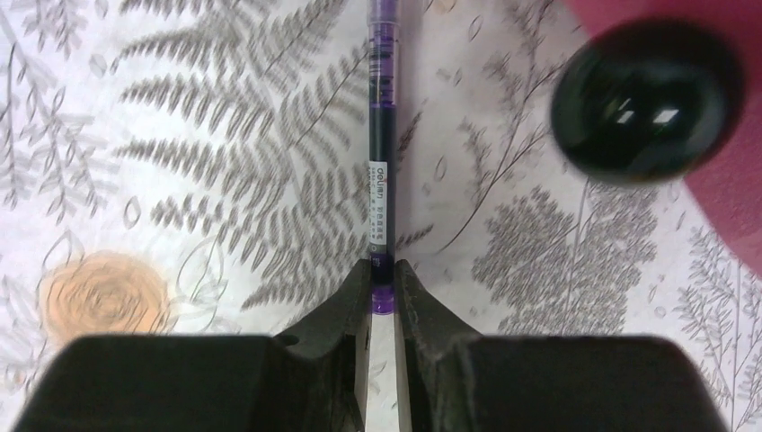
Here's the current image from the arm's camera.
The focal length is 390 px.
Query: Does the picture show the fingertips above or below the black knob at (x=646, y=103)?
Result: In the picture, the fingertips are below the black knob at (x=646, y=103).
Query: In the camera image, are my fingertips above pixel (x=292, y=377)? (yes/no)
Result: Yes.
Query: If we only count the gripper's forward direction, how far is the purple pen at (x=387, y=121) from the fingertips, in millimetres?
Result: Approx. 29 millimetres.
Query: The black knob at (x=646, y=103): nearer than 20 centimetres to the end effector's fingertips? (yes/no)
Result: yes
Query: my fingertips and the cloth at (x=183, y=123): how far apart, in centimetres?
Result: The cloth at (x=183, y=123) is 8.5 centimetres away.
